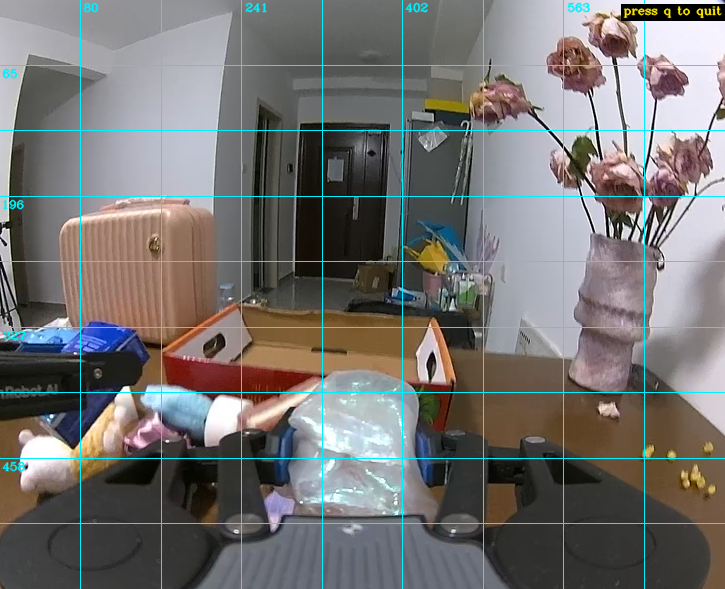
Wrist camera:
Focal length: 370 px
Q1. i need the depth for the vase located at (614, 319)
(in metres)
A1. 0.4

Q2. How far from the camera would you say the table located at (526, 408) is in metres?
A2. 0.4

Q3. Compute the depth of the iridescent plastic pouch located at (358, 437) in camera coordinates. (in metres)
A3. 0.1

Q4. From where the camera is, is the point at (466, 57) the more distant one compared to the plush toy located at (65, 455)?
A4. Yes

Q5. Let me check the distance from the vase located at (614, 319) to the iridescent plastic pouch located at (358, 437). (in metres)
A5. 0.5

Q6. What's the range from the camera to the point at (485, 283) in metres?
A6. 2.0

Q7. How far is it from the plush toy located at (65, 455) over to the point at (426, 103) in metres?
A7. 3.3

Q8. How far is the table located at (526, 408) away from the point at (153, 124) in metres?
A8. 3.3

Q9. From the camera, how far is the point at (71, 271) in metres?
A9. 0.5

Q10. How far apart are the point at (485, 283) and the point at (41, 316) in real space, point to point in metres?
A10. 4.0

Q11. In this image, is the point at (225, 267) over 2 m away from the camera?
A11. Yes

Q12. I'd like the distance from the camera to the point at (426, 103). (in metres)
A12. 2.9

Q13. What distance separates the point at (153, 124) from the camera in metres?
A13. 2.5

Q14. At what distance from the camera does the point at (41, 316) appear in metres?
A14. 2.6

